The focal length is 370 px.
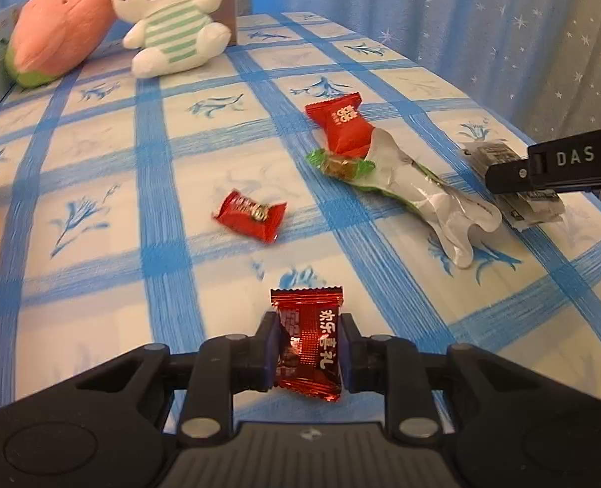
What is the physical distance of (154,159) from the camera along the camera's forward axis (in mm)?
273

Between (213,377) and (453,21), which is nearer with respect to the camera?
(213,377)

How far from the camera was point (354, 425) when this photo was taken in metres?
0.062

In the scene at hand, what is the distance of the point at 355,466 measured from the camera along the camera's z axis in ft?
0.171

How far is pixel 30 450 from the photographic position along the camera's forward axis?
45 mm

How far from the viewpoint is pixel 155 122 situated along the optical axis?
12.21 inches

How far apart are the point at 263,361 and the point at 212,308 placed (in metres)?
0.101

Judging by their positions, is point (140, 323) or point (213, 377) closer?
point (213, 377)

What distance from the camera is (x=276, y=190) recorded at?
0.254 metres

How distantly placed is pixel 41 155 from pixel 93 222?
12.8cm

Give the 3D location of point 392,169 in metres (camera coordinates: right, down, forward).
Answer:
(0.063, -0.051, 0.245)

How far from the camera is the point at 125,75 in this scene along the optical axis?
39.1 cm

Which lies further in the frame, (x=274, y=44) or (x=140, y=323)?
(x=274, y=44)

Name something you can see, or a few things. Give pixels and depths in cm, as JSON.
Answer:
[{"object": "dark red candy", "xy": [308, 345], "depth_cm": 14.6}, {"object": "desk", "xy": [181, 195], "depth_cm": 24.8}]

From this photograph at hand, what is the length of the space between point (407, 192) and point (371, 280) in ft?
0.214

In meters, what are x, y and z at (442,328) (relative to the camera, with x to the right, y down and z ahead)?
(0.076, 0.046, 0.186)

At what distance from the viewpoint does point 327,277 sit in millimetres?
207

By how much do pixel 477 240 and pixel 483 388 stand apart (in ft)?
0.593
